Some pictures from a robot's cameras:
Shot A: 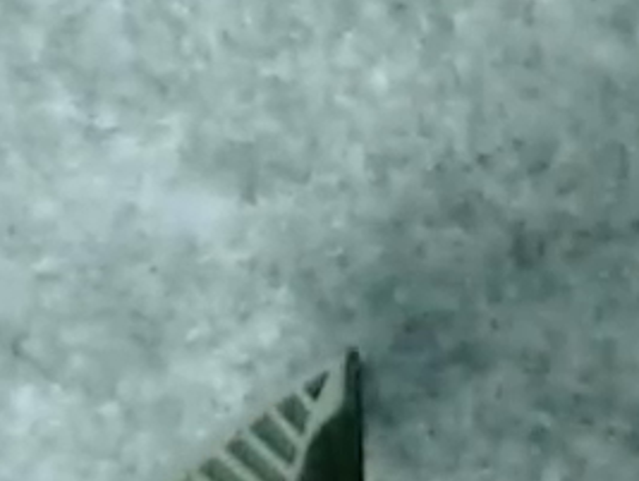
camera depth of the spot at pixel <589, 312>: 11 cm
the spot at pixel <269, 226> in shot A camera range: 11 cm
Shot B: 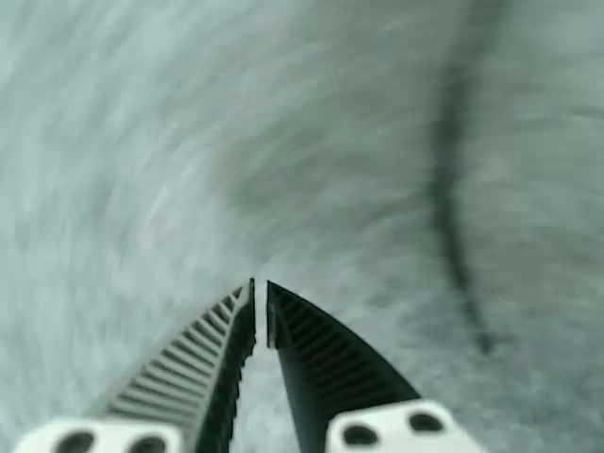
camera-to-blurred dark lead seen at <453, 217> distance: 13 cm
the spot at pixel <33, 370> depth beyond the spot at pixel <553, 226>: 2 cm
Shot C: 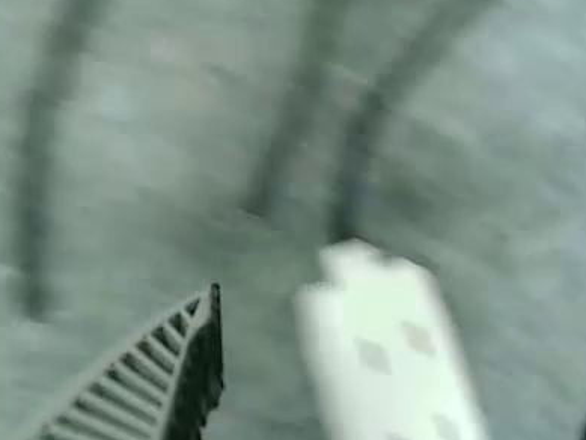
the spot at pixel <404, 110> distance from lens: 18 cm
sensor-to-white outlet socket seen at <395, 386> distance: 16 cm
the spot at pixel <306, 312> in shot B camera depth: 11 cm
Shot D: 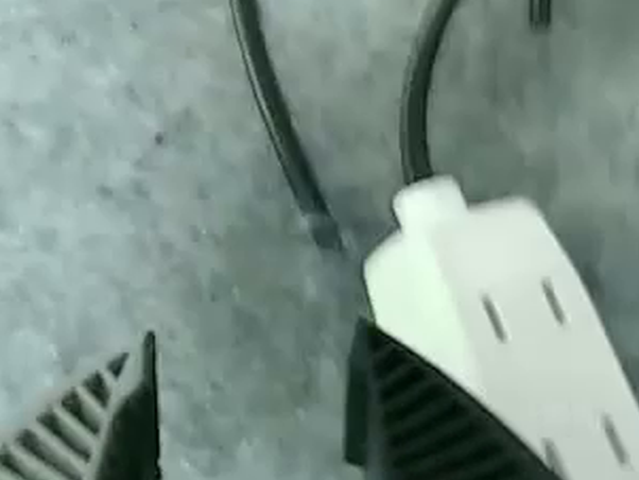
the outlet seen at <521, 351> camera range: 14 cm
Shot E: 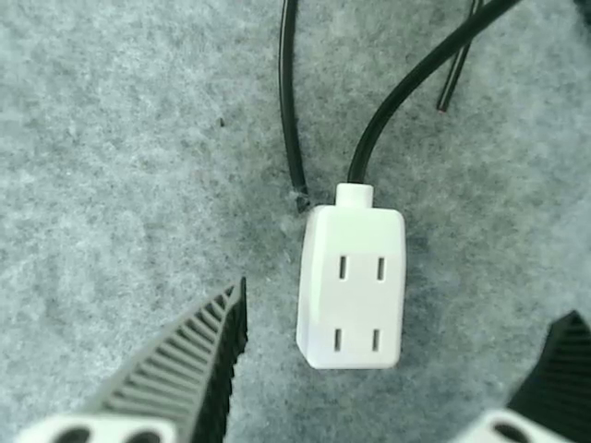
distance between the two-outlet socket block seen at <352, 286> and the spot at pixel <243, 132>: 6 cm
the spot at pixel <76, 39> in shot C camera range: 16 cm
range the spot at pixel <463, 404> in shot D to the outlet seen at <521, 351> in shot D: 4 cm
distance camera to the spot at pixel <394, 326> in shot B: 14 cm
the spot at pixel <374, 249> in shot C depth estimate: 18 cm
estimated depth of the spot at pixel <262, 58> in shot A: 11 cm
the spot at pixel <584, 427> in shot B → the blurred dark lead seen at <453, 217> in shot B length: 8 cm
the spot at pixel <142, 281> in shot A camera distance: 12 cm
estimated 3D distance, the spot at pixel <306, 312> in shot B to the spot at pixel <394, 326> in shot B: 4 cm
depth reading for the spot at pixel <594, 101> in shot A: 11 cm
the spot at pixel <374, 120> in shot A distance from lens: 11 cm
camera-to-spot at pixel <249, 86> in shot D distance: 17 cm
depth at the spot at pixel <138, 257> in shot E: 14 cm
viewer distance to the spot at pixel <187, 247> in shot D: 17 cm
